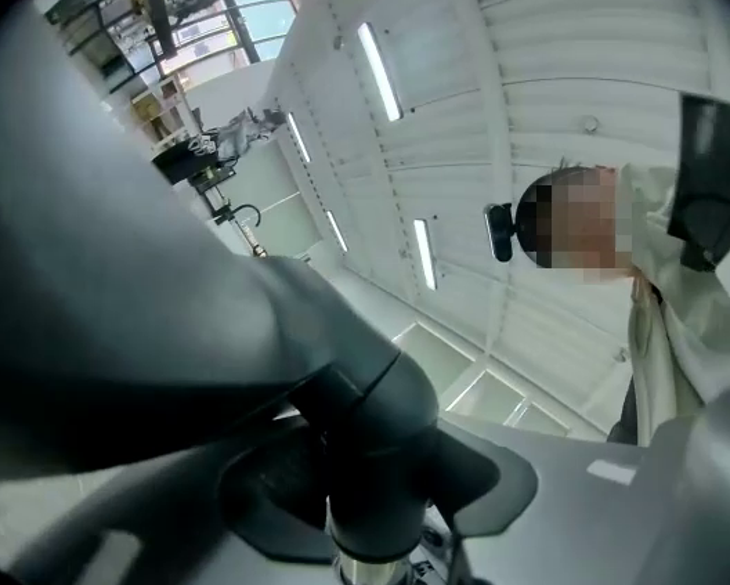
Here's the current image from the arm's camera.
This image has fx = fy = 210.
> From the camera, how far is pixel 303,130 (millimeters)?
4318 mm
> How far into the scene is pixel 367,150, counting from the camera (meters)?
3.072 m
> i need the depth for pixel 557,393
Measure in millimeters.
2109 mm
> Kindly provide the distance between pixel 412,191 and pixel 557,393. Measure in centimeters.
366.3 cm
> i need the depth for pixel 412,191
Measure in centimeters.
289.8 cm
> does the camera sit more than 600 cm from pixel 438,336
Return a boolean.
false
